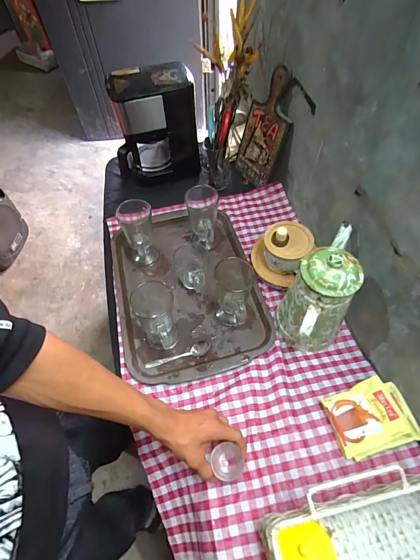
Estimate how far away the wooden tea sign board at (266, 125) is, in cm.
80.0
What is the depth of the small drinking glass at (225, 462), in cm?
46.8
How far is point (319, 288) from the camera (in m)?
0.506
